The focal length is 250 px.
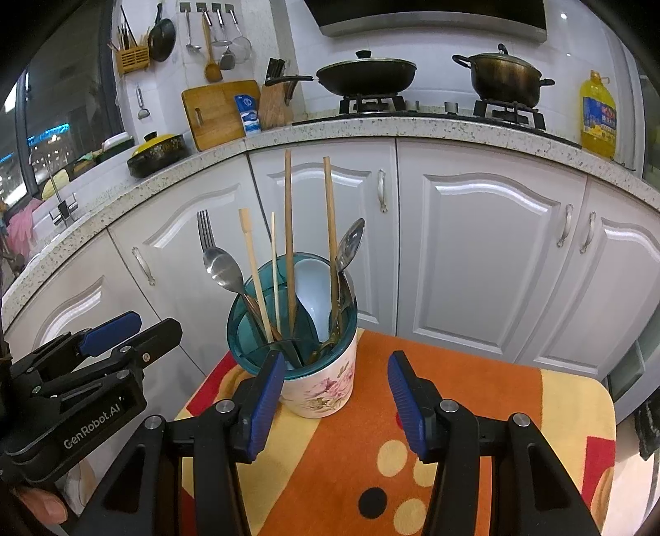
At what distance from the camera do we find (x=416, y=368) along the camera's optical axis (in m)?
0.294

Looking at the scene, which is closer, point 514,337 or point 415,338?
point 514,337

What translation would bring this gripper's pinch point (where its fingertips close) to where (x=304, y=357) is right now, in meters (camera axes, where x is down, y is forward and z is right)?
(0.031, 0.128, -0.029)

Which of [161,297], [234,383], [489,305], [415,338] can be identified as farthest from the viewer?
[415,338]

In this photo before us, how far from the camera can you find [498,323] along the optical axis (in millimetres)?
628

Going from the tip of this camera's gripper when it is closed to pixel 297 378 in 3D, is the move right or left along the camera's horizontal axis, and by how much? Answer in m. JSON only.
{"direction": "left", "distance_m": 0.027}

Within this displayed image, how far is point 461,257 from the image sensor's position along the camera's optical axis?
0.571m

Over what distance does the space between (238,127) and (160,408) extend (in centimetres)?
107.3

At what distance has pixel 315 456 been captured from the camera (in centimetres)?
22.9

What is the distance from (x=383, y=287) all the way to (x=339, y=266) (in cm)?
59.5

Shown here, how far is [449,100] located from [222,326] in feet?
3.934

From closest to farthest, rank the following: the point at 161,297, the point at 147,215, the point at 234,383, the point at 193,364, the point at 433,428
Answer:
the point at 433,428, the point at 234,383, the point at 147,215, the point at 161,297, the point at 193,364

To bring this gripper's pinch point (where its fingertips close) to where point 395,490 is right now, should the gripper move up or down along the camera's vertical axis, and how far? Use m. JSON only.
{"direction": "down", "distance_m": 0.156}

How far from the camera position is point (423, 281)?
68.0 centimetres

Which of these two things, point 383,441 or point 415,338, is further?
point 415,338

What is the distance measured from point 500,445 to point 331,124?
60.9 cm

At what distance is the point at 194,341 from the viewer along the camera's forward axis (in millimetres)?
660

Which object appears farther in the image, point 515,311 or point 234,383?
point 515,311

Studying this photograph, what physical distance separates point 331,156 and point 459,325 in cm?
60.9

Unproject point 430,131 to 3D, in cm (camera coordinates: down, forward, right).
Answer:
(-31.9, 40.0, 19.4)

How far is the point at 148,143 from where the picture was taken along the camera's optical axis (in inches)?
24.32

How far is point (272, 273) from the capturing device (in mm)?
254

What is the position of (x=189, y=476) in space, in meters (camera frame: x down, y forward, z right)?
(0.219, 0.207, -0.170)

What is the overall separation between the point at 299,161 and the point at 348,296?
1.784 ft

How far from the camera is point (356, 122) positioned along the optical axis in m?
0.457

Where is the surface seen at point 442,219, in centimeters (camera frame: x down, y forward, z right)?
(-17.1, 53.5, 25.9)

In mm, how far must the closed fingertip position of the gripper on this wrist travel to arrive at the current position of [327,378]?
78
